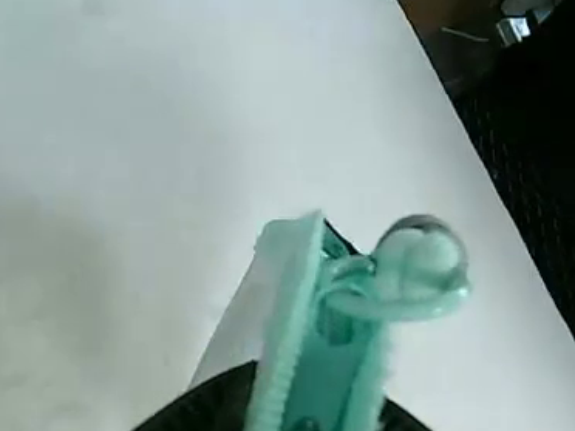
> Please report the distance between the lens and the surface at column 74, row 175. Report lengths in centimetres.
Around 37.0cm.
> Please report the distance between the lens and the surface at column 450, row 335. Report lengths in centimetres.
Around 43.9cm.
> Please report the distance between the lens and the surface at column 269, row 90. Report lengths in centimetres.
Around 43.9cm.
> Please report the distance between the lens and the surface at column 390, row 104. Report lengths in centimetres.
Around 47.7cm.
